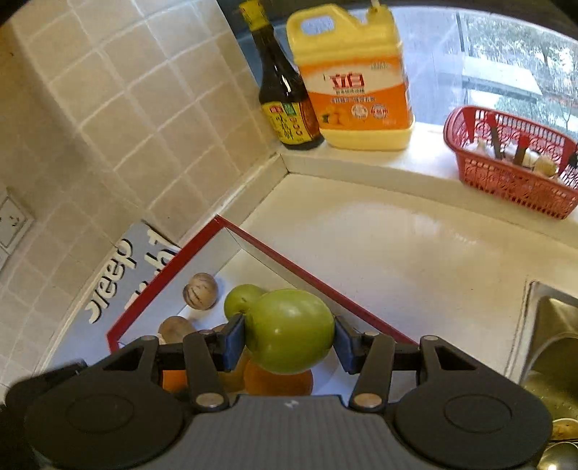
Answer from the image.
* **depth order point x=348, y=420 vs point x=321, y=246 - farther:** Point x=321, y=246
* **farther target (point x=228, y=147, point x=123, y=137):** Point x=228, y=147
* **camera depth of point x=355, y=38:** 23.5cm
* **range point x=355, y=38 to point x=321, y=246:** 27.4cm
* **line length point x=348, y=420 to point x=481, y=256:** 30.8cm
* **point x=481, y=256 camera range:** 26.5cm
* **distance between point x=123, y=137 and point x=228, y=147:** 16.9cm
